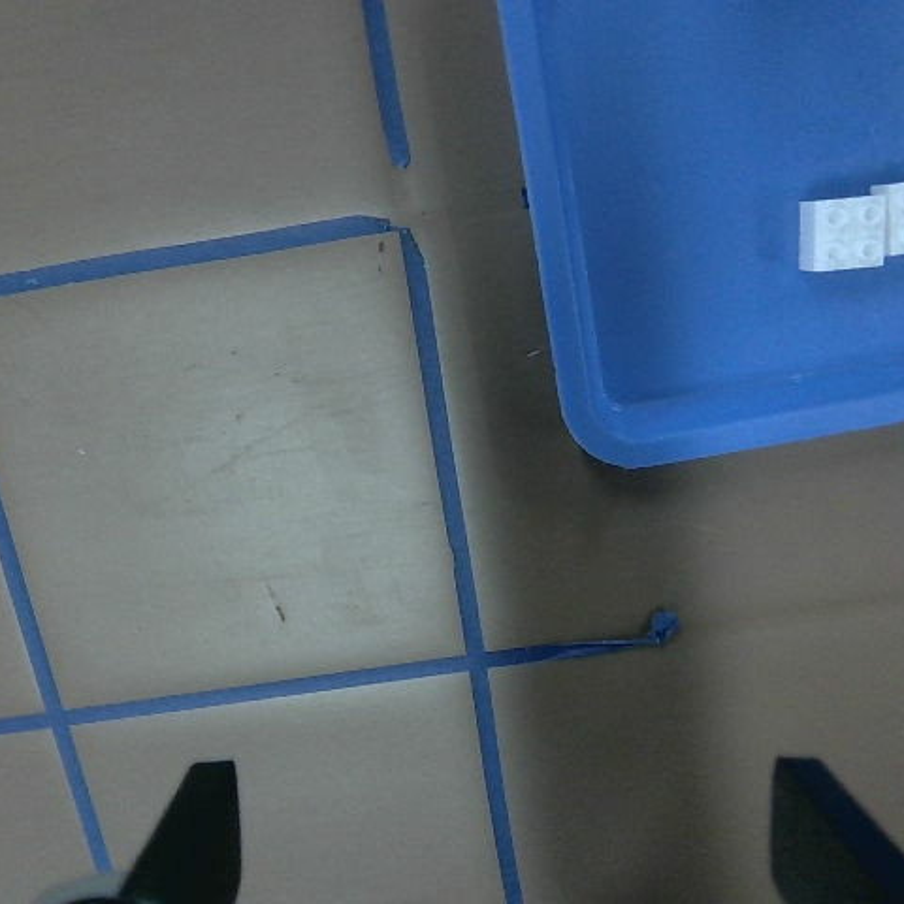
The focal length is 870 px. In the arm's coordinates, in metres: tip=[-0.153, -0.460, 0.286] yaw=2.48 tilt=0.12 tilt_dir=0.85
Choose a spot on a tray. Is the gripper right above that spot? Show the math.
Tray: at (588, 377)
Going straight down, the gripper lands at: (473, 436)
Offset right in the image ≈ 0.055 m
Offset up in the image ≈ 0.032 m
Image right, in the arm's axes = (cos(yaw), sin(yaw)) = (cos(2.48), sin(2.48)) = (-0.789, 0.614)
Image up, in the arm's axes = (-sin(yaw), cos(yaw)) = (-0.614, -0.789)
Move = offset right × image right + offset up × image up = 0.055 × (-0.789, 0.614) + 0.032 × (-0.614, -0.789) = (-0.063, 0.009) m
Target = tip + move = (-0.153, -0.460) + (-0.063, 0.009) = (-0.216, -0.451) m
Distance to move = √((-0.063)² + 0.009²) = 0.064 m
Lined up (within 0.02 m)? 0.064 ≥ 0.02, so no
